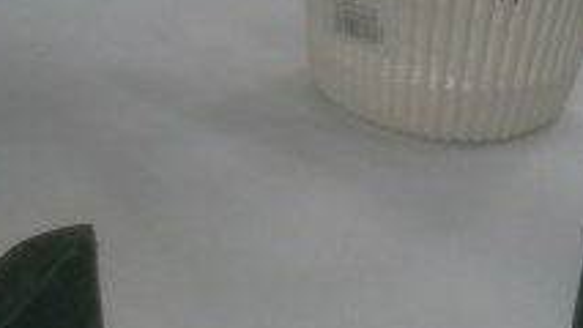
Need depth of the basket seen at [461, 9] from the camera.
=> About 10.6 in from the camera.
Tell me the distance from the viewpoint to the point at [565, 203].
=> 10.4 in.
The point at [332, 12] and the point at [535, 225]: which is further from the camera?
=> The point at [332, 12] is more distant.
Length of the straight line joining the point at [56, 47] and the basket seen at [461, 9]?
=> Estimated: 11.0 in.
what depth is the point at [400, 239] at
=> I'd say 9.7 in.
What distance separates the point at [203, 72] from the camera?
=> Around 14.9 in.
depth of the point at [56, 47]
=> 16.3 in.
